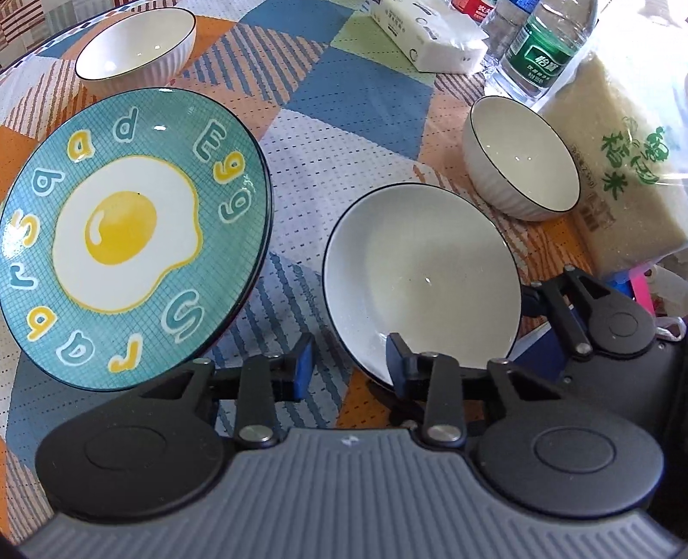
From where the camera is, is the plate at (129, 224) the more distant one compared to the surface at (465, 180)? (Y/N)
N
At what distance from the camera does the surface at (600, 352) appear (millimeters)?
117 millimeters
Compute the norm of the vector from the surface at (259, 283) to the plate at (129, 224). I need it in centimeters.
9.6 centimeters
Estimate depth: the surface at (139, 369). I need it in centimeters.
13.3 centimeters
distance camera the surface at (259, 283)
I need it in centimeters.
20.3 centimeters
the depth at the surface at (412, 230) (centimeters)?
18.3 centimeters
